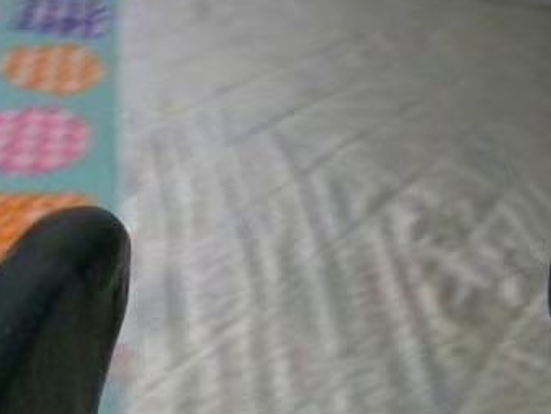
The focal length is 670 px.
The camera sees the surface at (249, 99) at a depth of 877 mm.
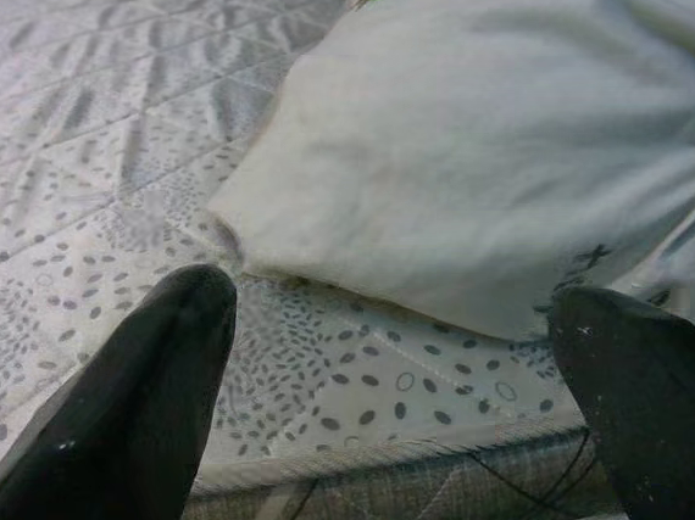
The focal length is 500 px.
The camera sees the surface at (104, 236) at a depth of 312 mm.
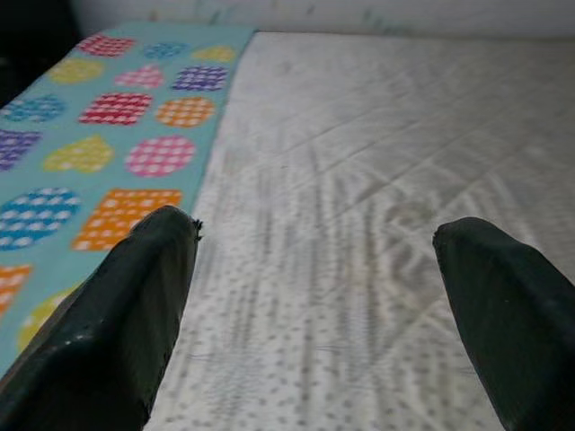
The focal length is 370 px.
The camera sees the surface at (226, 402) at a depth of 365 mm.
